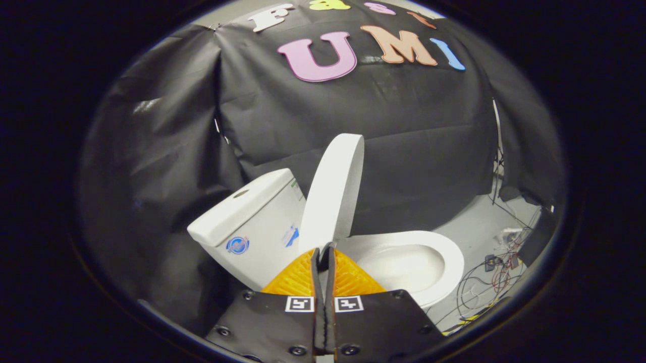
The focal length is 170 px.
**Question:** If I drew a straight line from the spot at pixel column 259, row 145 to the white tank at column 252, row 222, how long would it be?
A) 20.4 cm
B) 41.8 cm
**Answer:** B

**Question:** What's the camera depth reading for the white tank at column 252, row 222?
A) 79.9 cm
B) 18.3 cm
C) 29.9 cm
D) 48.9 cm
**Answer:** C

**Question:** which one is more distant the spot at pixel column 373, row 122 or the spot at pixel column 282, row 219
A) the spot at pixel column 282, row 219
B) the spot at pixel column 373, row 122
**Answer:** B

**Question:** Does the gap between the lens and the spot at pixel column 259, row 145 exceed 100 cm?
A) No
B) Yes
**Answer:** A

